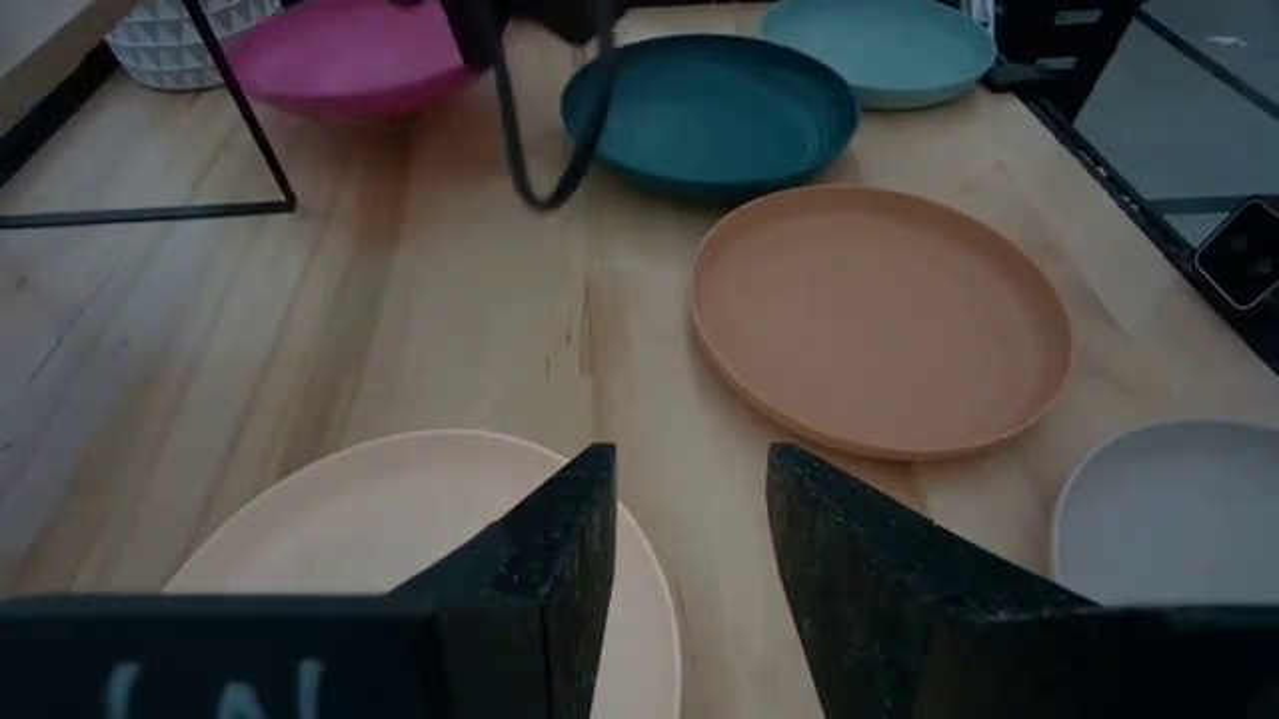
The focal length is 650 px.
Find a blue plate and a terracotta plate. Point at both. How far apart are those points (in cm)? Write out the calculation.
Blue plate: at (730, 126), depth ≈ 44.5 cm
Terracotta plate: at (882, 320), depth ≈ 33.3 cm
Gap across the image ≈ 15.5 cm
Depth gap = 44.5 - 33.3 = 11.2 cm
Straight-line distance = √(gap across the image² + depth gap²) = √(15.5² + 11.2²) = 19.1 cm
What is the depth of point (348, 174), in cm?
42.6
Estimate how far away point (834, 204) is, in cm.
38.3
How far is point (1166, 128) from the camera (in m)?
2.035
